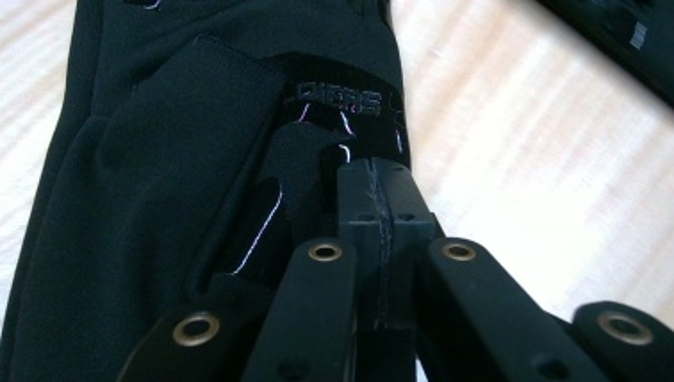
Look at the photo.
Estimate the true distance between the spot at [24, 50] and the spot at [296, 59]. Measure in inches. 3.4
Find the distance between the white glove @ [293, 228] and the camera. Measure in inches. no white glove in view
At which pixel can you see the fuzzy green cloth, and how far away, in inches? can't see any fuzzy green cloth
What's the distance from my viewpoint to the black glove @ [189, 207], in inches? 3.9
